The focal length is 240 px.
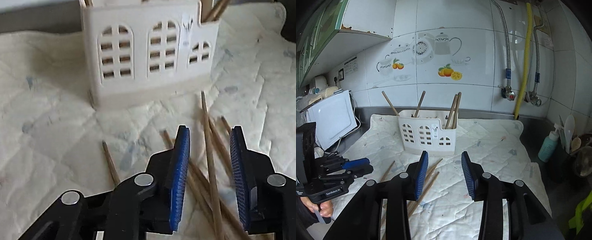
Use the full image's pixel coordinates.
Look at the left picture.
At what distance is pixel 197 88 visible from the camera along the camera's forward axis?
0.369 meters

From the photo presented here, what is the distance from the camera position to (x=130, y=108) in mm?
336

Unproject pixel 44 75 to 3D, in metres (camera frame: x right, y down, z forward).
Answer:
(-0.185, -0.068, 0.396)

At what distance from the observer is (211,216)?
21.3 centimetres

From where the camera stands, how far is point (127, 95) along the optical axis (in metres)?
0.330

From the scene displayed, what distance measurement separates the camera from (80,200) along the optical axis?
74 mm

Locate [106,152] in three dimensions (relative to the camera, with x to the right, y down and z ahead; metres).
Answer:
(-0.048, 0.037, 0.271)

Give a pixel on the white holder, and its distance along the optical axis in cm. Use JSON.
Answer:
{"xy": [150, 57], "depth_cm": 30.4}

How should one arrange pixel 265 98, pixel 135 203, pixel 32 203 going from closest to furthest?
pixel 135 203
pixel 32 203
pixel 265 98

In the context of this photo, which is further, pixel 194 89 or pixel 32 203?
pixel 194 89

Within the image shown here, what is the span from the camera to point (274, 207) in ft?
0.215

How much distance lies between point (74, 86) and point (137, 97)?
111 mm

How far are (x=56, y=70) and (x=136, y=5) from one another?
222mm

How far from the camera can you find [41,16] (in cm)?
37.3

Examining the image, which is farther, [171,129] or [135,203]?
[171,129]

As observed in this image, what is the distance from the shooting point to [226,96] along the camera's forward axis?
1.162 ft

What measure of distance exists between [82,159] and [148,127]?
9.3 centimetres

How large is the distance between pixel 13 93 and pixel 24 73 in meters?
0.056
